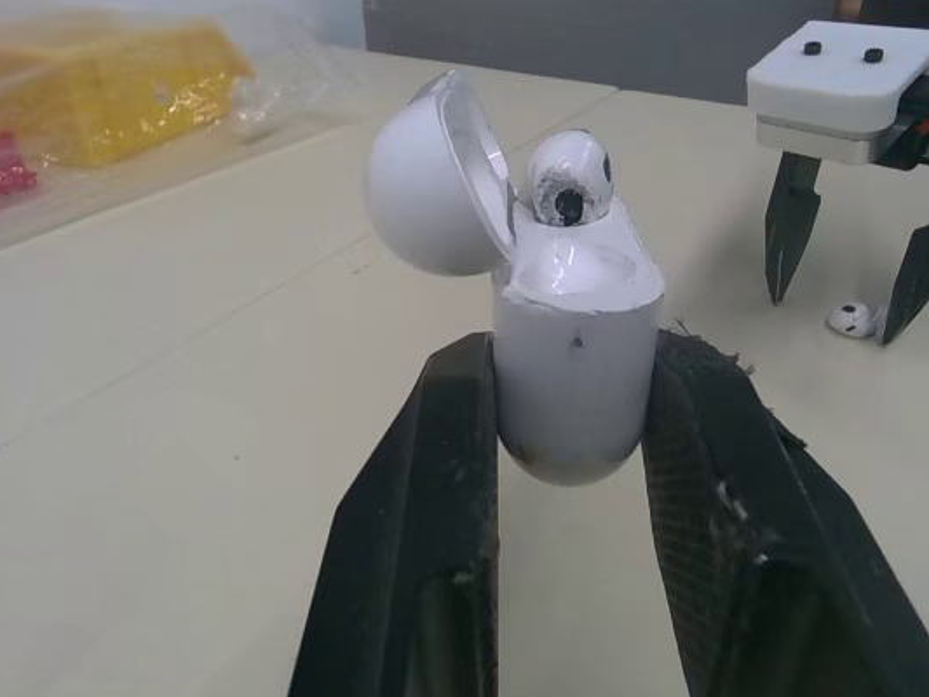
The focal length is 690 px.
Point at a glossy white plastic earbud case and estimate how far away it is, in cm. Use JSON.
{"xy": [577, 284], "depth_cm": 7.6}
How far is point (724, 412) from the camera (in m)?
0.072
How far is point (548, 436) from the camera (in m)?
0.082
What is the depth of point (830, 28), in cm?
22.0
